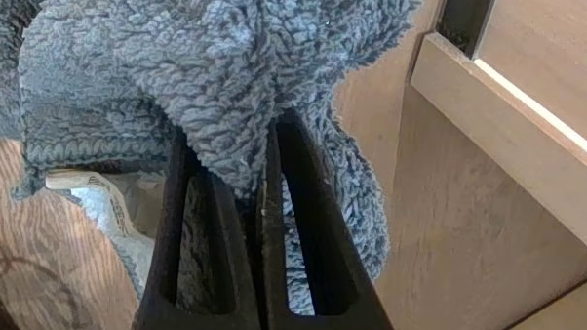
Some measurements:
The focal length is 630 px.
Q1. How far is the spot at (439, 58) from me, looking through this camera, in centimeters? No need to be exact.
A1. 62 centimeters

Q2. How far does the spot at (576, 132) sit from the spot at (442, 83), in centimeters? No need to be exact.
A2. 14 centimeters

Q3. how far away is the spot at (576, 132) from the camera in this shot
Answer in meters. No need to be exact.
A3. 0.52 meters

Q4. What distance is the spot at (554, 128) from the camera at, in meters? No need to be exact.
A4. 0.53 meters

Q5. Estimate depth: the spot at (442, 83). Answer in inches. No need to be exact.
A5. 25 inches

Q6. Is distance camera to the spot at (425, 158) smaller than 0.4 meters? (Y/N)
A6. N

